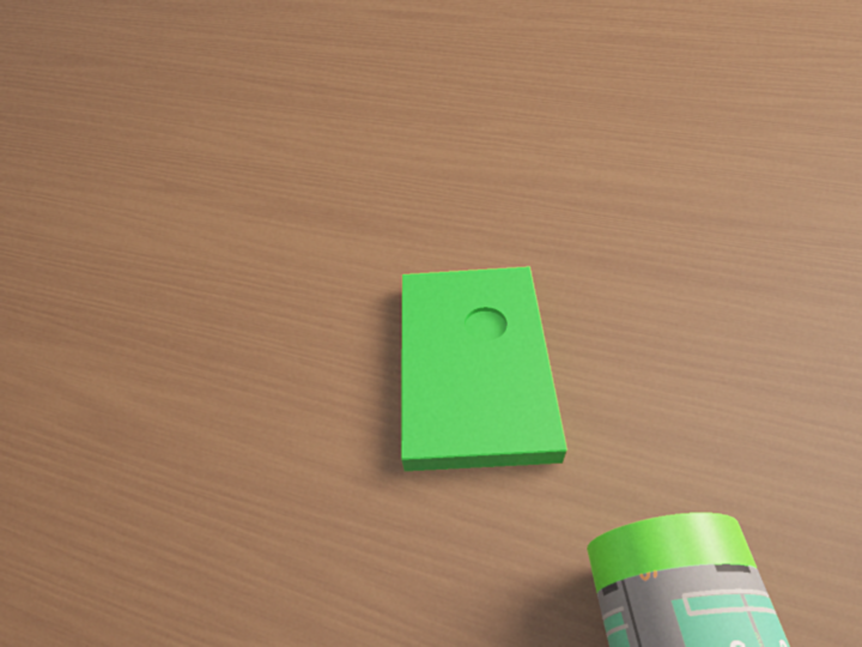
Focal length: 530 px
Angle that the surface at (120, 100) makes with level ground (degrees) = 0
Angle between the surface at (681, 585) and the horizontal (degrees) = 16
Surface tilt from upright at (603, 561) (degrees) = 20
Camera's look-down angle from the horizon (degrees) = 52
